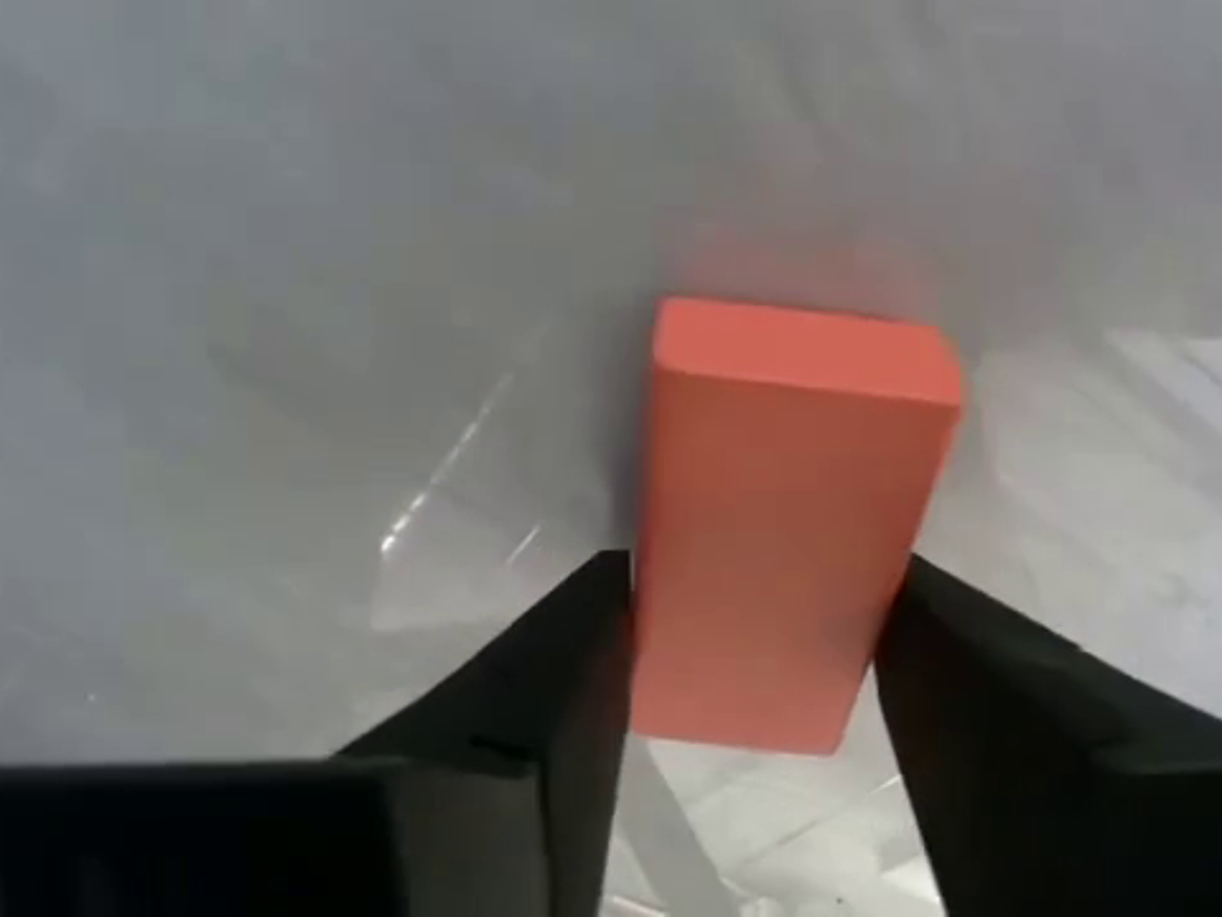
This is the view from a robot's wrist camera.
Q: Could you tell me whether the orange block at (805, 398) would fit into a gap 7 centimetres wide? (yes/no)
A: yes
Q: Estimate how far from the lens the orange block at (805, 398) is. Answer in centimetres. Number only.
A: 7.7
